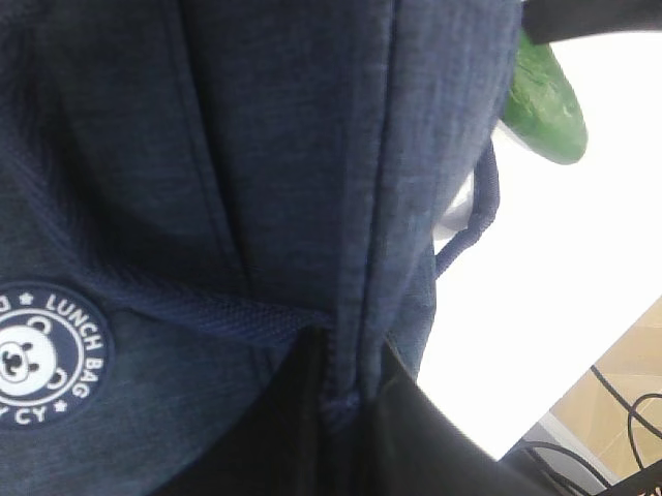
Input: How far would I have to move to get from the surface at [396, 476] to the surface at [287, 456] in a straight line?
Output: about 0.015 meters
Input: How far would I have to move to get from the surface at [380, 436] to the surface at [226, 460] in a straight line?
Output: about 0.022 meters
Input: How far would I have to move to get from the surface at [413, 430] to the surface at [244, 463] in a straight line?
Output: about 0.025 meters
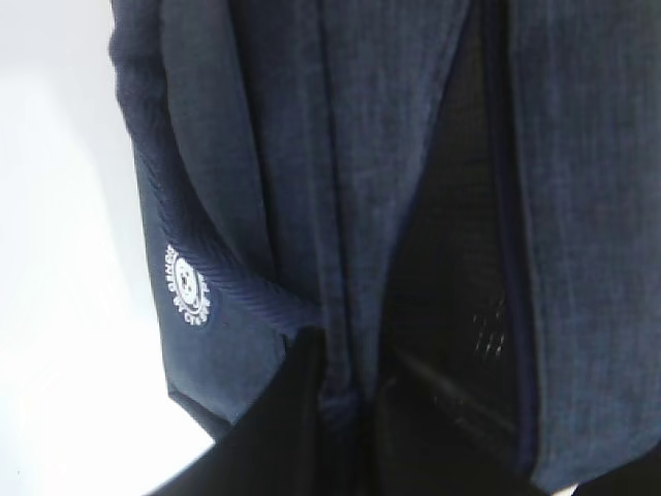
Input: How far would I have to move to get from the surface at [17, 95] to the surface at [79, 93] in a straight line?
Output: about 0.039 meters
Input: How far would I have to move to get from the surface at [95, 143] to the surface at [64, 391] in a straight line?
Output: about 0.176 meters
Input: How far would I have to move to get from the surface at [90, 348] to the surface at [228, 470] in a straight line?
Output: about 0.334 meters
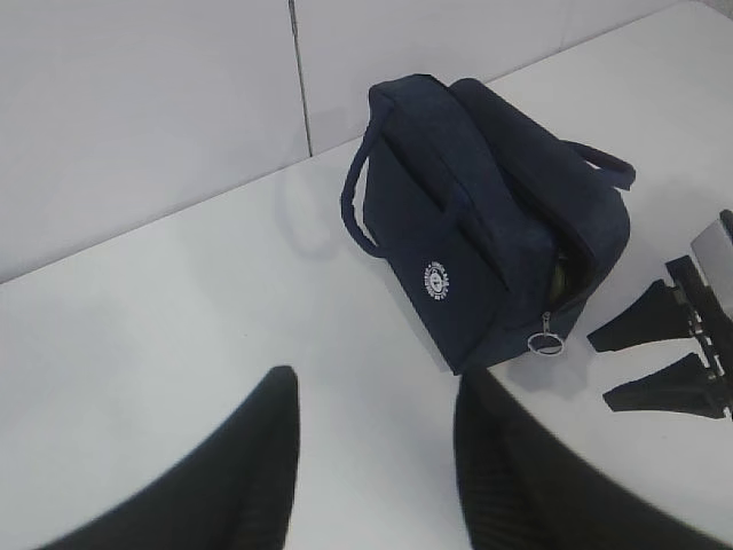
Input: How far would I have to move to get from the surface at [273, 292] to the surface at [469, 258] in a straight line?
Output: about 0.227 meters
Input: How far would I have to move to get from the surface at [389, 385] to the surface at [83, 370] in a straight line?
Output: about 0.281 meters
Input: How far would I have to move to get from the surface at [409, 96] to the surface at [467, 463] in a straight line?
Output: about 0.367 meters
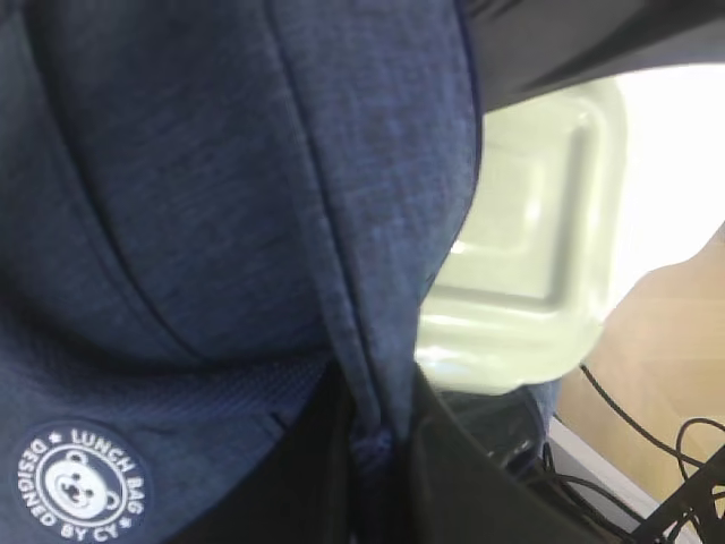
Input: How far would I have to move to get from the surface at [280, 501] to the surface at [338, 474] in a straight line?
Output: about 0.010 meters
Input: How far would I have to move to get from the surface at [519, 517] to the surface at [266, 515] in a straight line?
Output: about 0.030 meters
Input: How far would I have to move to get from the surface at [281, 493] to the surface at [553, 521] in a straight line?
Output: about 0.033 meters
